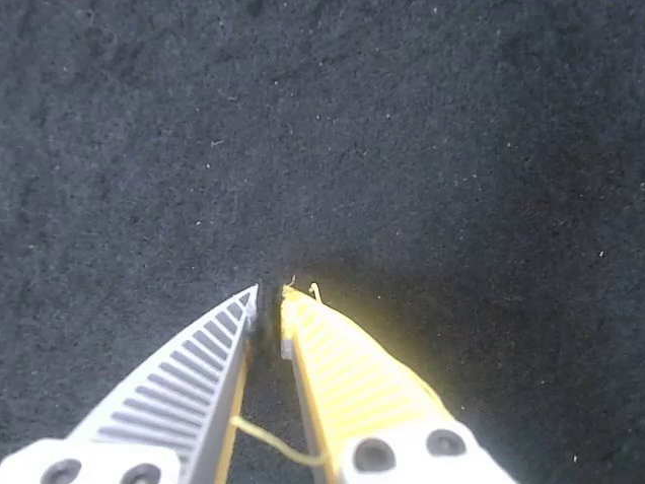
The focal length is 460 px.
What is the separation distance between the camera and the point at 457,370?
0.152m

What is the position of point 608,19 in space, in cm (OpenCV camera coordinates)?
(8.7, -6.7, 14.1)

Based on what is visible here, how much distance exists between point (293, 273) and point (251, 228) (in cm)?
1.9

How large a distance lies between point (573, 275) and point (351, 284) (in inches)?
2.84

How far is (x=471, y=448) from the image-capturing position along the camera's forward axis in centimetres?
7.5

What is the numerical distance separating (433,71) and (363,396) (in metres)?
0.097

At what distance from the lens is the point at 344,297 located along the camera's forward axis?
145 millimetres

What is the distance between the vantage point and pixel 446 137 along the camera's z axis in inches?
5.57

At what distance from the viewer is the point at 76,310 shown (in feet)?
0.460

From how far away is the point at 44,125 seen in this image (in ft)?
0.432

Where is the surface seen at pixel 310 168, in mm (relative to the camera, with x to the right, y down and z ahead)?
(-4, -22, 139)

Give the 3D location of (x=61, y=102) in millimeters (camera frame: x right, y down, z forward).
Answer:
(-75, -40, 131)

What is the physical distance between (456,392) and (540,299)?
40 mm

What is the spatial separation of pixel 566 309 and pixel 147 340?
134 mm

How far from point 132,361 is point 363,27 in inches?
4.85

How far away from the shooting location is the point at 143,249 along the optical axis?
139 mm

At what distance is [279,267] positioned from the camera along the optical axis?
0.467ft

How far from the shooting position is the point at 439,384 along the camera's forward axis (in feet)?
0.499
